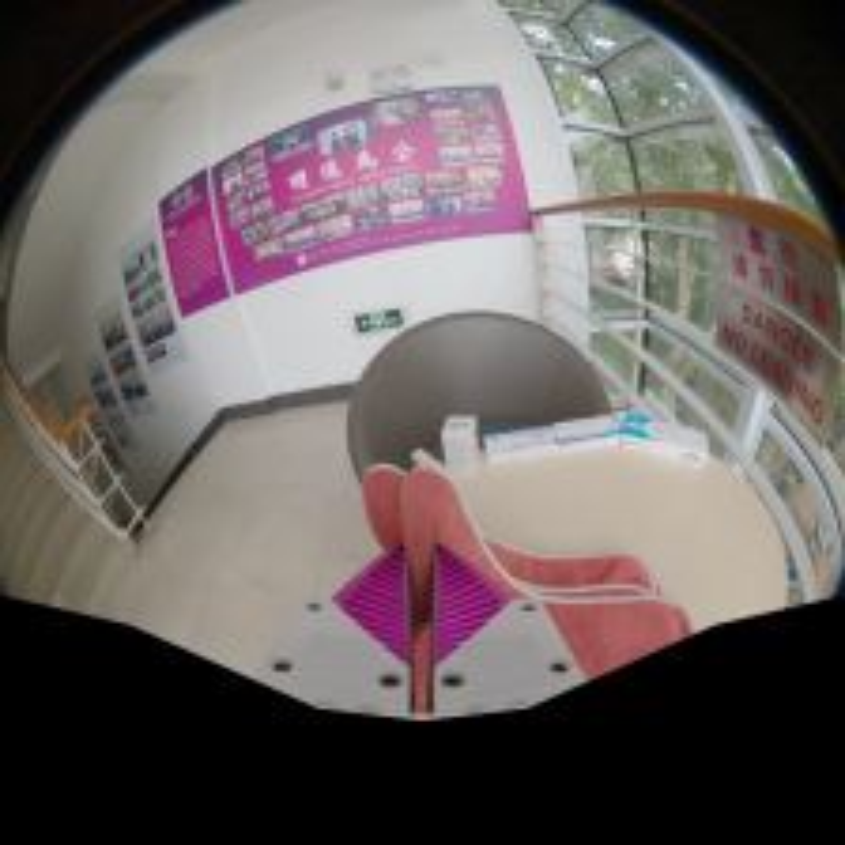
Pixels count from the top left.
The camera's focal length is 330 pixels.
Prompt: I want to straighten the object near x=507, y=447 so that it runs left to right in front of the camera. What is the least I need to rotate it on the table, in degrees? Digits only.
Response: 3

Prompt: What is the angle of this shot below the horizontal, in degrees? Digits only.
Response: 31

